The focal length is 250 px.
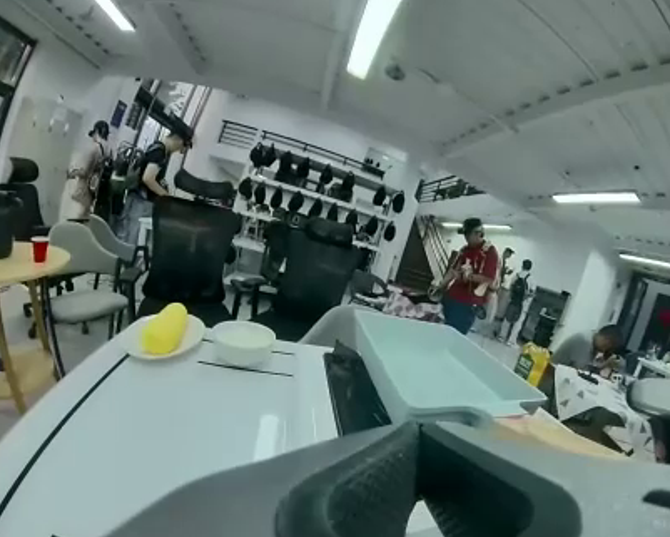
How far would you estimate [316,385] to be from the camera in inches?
9.81

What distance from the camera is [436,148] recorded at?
3508 millimetres

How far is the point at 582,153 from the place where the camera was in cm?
192.3

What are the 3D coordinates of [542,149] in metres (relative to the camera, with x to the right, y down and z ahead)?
(2.415, -1.601, 2.332)

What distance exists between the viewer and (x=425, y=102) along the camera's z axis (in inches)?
105.46

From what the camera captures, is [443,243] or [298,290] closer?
[298,290]

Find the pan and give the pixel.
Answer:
[435,368]

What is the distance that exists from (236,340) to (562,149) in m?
3.597

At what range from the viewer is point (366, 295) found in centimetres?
294.4

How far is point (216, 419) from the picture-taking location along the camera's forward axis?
269 mm

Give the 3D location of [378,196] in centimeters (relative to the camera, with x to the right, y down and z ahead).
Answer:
(48.7, -86.1, 296.7)

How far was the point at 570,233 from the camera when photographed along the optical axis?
3354 mm

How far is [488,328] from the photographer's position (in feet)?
11.698

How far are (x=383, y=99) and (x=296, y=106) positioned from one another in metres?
1.252

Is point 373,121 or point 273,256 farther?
point 373,121

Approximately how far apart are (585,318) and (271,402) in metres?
5.528

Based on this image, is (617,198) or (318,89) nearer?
(617,198)

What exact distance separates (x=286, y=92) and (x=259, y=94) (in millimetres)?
461
